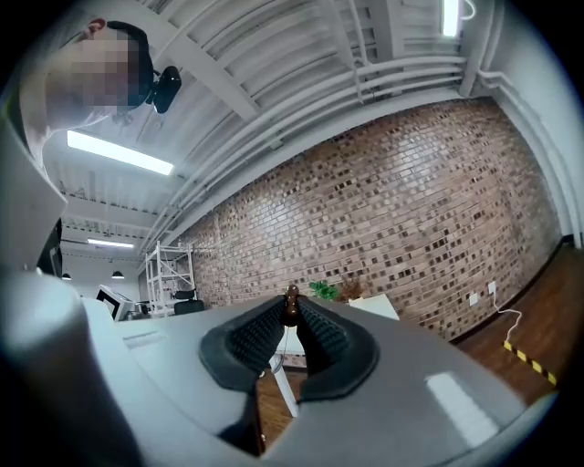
[request] distance from camera to pixel 373,235? A rough figure will do.
[reply] 104 cm
[request] distance from camera to pixel 332,275? A rough figure will do.
[reply] 115 cm
[request] distance from camera to pixel 389,137? A rough figure will do.
[reply] 106 cm
[request] distance from camera to pixel 407,307? A rough figure will do.
[reply] 83 cm
[request] distance from camera to pixel 393,160? A rough figure will do.
[reply] 102 cm
[request] distance from camera to pixel 205,263? A rough figure will do.
[reply] 198 cm
